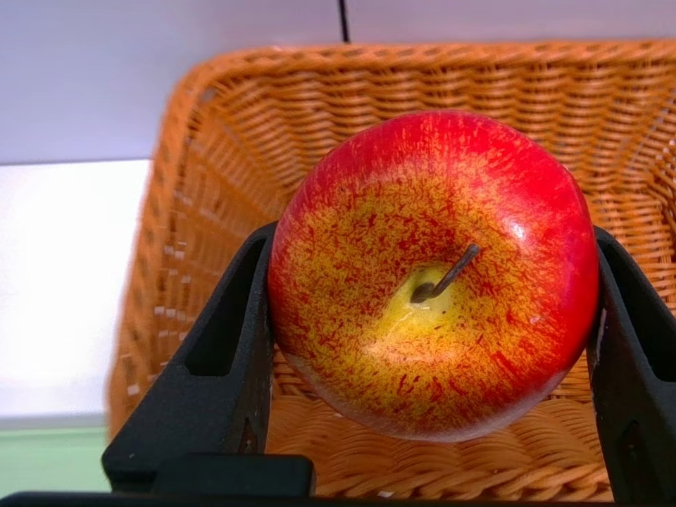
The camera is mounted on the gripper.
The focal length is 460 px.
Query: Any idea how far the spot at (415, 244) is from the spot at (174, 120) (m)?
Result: Just about 0.165 m.
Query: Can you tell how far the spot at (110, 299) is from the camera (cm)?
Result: Maybe 28.7 cm.
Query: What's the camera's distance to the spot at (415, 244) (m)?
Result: I'd say 0.086 m.
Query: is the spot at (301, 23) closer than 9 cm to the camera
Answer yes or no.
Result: no
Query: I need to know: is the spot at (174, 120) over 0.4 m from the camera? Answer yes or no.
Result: no
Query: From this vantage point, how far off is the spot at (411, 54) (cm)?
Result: It's roughly 21.5 cm from the lens.
